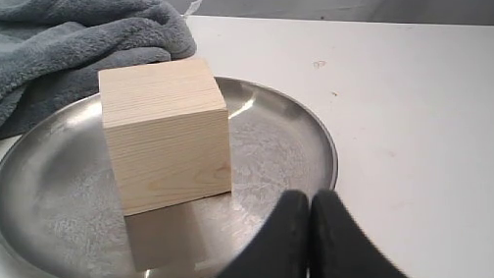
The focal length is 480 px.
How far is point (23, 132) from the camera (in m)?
0.437
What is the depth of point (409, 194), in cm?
39.8
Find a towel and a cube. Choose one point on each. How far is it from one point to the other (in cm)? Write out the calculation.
Towel: pixel (59, 35), depth ~ 46.1 cm
Cube: pixel (163, 109), depth ~ 33.5 cm
Difference across the image ~ 15.1 cm
Depth difference = 46.1 - 33.5 = 12.6 cm
Total distance = sqrt(difference across the image**2 + depth difference**2) = sqrt(15.1**2 + 12.6**2) = 19.7 cm
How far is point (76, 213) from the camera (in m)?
0.359
